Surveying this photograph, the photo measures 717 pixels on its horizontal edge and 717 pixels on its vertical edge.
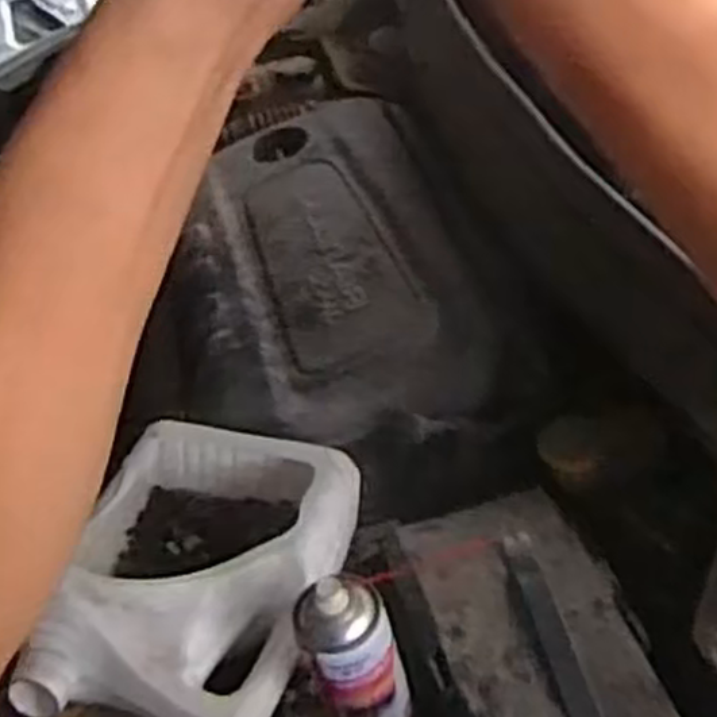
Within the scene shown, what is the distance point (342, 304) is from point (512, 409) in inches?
8.38

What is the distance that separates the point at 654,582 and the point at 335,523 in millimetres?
274

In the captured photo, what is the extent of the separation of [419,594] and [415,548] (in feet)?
0.17

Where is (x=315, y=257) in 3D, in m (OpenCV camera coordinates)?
(-0.048, -0.112, 1.183)

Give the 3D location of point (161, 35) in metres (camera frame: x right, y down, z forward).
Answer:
(-0.053, -0.088, 0.292)

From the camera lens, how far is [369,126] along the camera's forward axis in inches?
54.09

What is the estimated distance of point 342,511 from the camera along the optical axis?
928 millimetres

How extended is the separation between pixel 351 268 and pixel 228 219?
0.24 m

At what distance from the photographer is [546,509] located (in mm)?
916

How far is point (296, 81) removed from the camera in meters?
1.56

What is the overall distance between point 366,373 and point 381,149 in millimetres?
387

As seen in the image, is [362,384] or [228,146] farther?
[228,146]

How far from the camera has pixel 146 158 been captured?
307mm

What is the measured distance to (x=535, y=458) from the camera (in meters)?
1.01

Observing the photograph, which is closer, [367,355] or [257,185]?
[367,355]

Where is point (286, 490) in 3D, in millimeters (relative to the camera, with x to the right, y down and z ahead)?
(-66, 122, 992)

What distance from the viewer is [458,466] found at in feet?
3.36

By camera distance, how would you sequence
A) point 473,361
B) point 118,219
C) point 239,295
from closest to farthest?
point 118,219, point 473,361, point 239,295

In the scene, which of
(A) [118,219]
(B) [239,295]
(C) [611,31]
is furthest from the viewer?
(B) [239,295]

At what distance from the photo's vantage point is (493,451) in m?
1.02

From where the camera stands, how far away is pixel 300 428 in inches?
40.83

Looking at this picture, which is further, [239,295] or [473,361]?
[239,295]

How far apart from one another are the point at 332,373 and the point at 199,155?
73.6 centimetres
